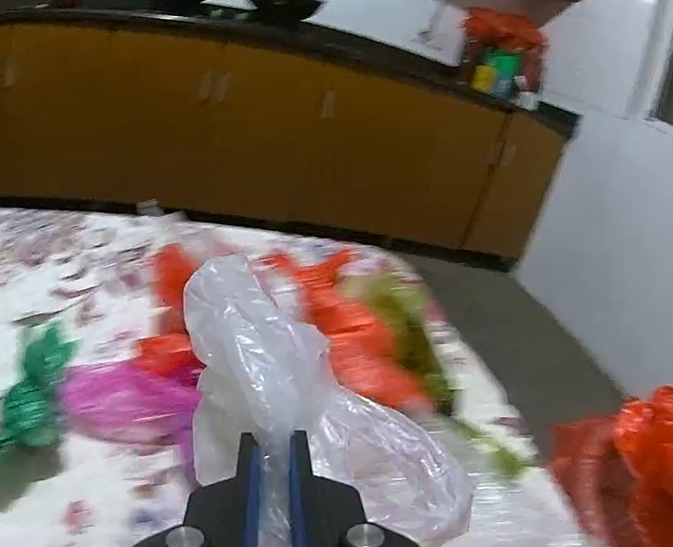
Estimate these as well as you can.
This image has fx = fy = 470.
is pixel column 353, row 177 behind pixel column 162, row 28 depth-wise Yep.
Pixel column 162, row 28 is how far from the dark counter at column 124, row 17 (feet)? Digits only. 0.4
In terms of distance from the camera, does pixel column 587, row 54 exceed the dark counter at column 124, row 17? Yep.
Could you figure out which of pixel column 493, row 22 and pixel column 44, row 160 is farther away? pixel column 493, row 22
